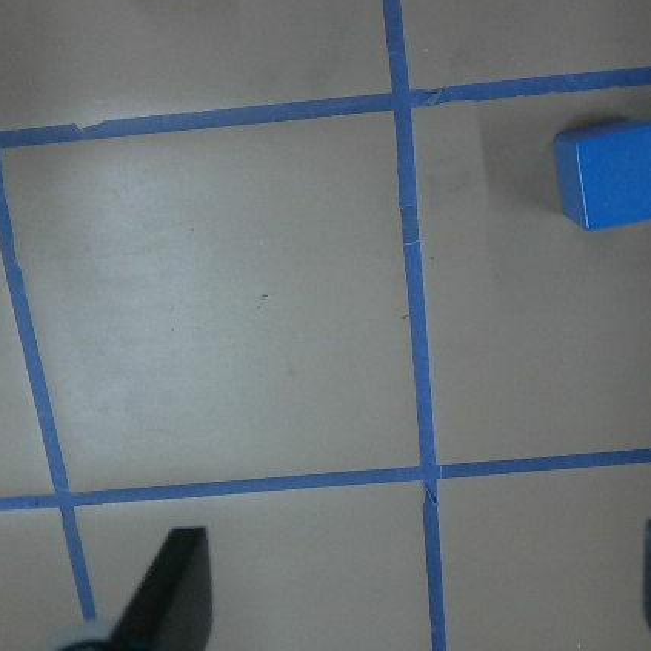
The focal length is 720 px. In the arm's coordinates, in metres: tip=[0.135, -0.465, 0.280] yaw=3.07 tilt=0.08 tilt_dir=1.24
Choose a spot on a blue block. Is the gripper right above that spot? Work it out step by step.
Blue block: pixel (614, 165)
Going straight down, the gripper lands at: (398, 289)
Error right in the picture ≈ 0.112 m
Error up in the picture ≈ 0.075 m
Picture right, in the arm's axes = (cos(yaw), sin(yaw)) = (cos(3.07), sin(3.07)) = (-0.997, 0.072)
Picture up, in the arm's axes = (-sin(yaw), cos(yaw)) = (-0.072, -0.997)
Move = error right * picture right + error up * picture up = 0.112 * (-0.997, 0.072) + 0.075 * (-0.072, -0.997) = (-0.117, -0.067) m
Goal = tip + move = (0.135, -0.465) + (-0.117, -0.067) = (0.018, -0.532) m
Length of the move = sqrt((-0.117)^2 + (-0.067)^2) = 0.135 m
Lined up (within 0.02 m)? 0.135 >= 0.02, so no
